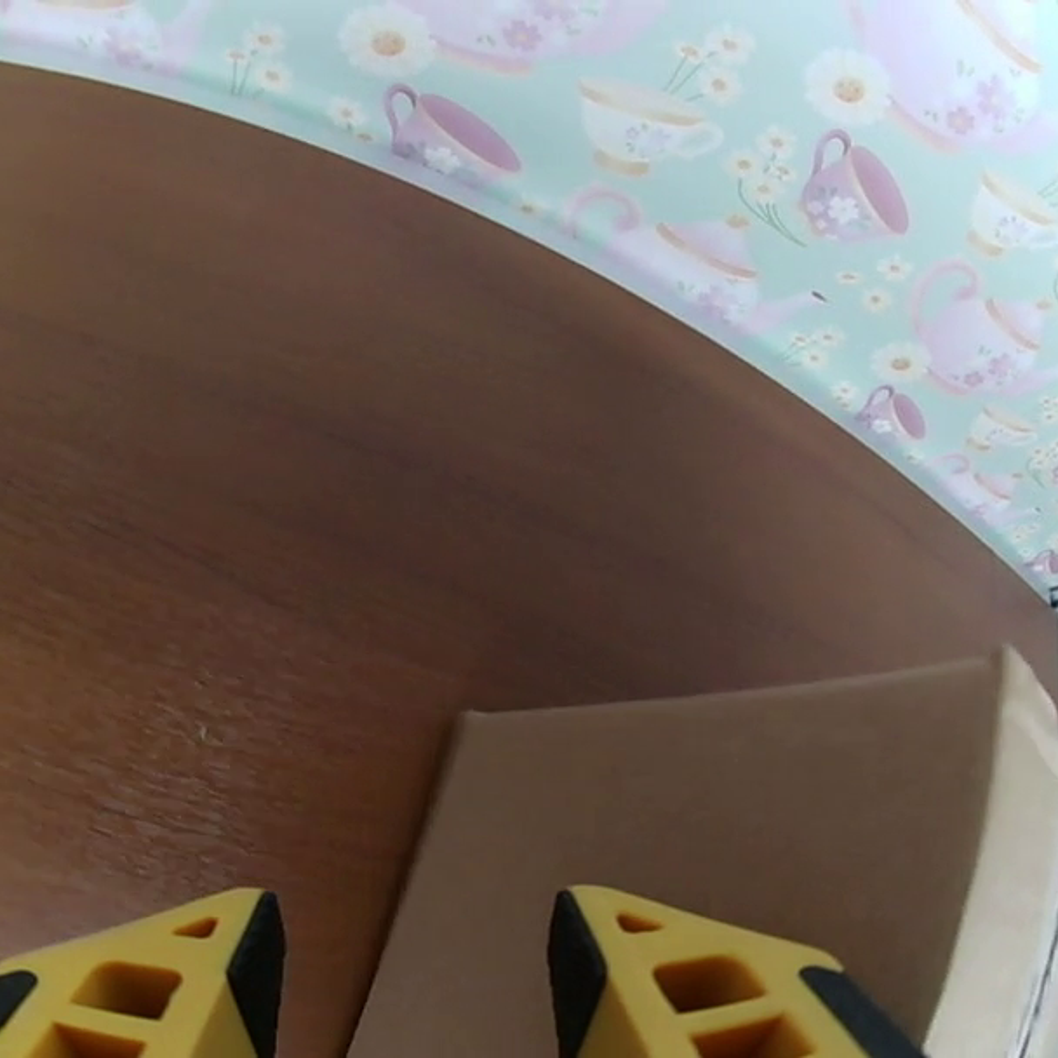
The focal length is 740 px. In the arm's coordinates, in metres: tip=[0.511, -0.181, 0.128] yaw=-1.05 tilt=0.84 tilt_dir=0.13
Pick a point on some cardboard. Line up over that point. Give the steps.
Cardboard: pixel (902, 820)
Going straight down, the gripper lands at: (265, 825)
Gap right in the picture ≈ 0.064 m
Gap up in the picture ≈ 0.006 m
Picture right, in the arm's axes = (cos(yaw), sin(yaw)) = (cos(-1.05), sin(-1.05)) = (0.498, -0.867)
Picture up, in the arm's axes = (-sin(yaw), cos(yaw)) = (0.867, 0.498)
Move = gap right · picture right + gap up · picture up = 0.064 · (0.498, -0.867) + 0.006 · (0.867, 0.498) = (0.037, -0.053) m
Goal = tip + move = (0.511, -0.181) + (0.037, -0.053) = (0.548, -0.234) m
Length of the move = √(0.037² + (-0.053)²) = 0.065 m
Lined up to begin with (within 0.02 m)? 0.065 ≥ 0.02, so no
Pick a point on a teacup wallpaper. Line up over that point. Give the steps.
Teacup wallpaper: pixel (891, 195)
Going straight down, the gripper lands at: (265, 825)
Gap right in the picture ≈ 0.228 m
Gap up in the picture ≈ 0.242 m
Picture right, in the arm's axes = (cos(yaw), sin(yaw)) = (cos(-1.05), sin(-1.05)) = (0.498, -0.867)
Picture up, in the arm's axes = (-sin(yaw), cos(yaw)) = (0.867, 0.498)
Move = gap right · picture right + gap up · picture up = 0.228 · (0.498, -0.867) + 0.242 · (0.867, 0.498) = (0.323, -0.077) m
Goal = tip + move = (0.511, -0.181) + (0.323, -0.077) = (0.834, -0.258) m
Length of the move = √(0.323² + (-0.077)²) = 0.332 m
Lined up to begin with (within 0.02 m)? 0.332 ≥ 0.02, so no
